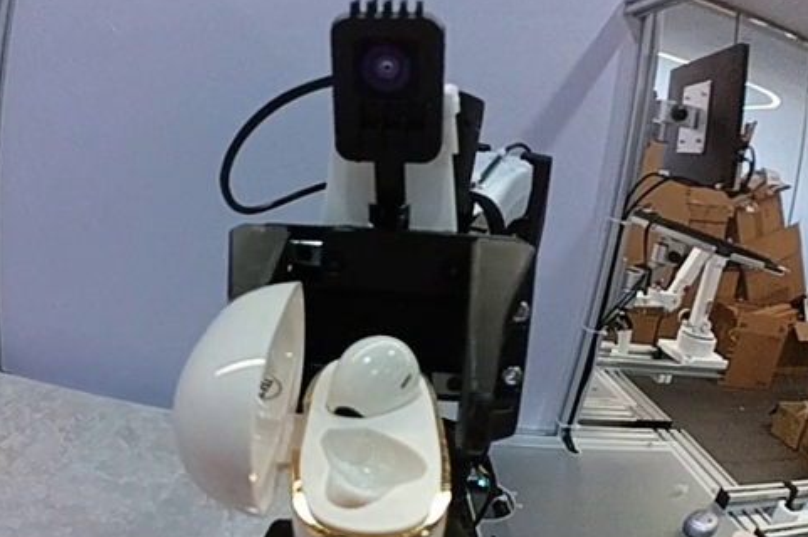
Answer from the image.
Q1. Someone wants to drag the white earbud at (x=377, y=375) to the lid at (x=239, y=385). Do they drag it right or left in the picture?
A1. left

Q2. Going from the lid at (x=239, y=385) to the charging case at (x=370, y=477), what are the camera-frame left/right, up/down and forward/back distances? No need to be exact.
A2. right by 2 centimeters; down by 1 centimeter; back by 1 centimeter

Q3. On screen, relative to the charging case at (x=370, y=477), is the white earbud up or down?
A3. up

